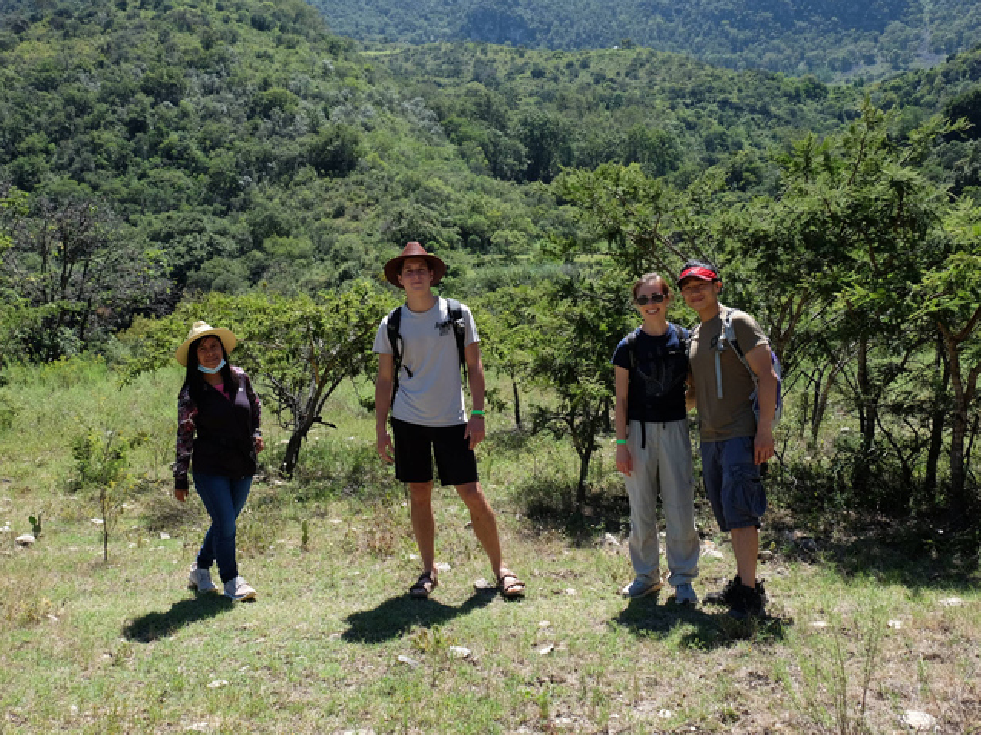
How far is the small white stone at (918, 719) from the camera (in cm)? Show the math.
Opposite edges: (900, 718), (937, 724)
Physical size ~ 13.8 cm
Size in pixels = sqrt((937 - 900)**2 + (724 - 718)**2) = 37 px
Focal length ~ 780 px
Depth = focal length * physical size / size in pixels = 780 * 13.8 / 37 = 290.9 cm
